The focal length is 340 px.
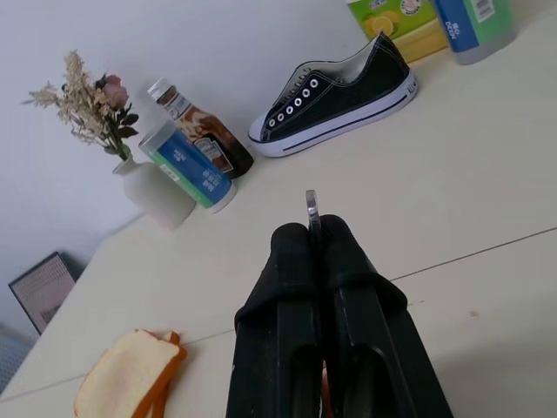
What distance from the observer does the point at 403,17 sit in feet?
1.354

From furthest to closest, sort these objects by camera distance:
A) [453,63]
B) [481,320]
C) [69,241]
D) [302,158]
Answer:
[69,241]
[302,158]
[453,63]
[481,320]

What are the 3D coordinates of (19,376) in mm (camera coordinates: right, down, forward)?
(-473, 310, 635)

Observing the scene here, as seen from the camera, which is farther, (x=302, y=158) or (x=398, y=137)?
(x=302, y=158)

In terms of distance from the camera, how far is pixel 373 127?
0.412m

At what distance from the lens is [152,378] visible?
317 millimetres

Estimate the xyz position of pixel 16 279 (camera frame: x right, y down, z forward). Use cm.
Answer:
(-80.5, 21.7, 106.8)

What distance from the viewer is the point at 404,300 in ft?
0.220

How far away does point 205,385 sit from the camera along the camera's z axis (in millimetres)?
298

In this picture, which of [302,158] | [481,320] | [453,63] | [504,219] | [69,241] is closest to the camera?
[481,320]

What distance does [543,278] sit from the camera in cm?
18.6

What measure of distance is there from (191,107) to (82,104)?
6.24 inches

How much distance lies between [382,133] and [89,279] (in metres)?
0.680

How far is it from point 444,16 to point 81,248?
969 millimetres

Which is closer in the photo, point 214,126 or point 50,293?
point 214,126

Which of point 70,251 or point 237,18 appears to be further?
point 70,251

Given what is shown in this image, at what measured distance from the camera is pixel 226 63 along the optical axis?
1.856 feet

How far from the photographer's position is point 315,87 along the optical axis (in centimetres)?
45.4

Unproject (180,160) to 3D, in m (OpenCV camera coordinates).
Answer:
(-0.134, -0.070, 0.492)

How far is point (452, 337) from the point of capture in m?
0.195

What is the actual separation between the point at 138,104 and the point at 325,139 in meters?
0.370

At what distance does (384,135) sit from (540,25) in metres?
0.181

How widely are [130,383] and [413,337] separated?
0.348m
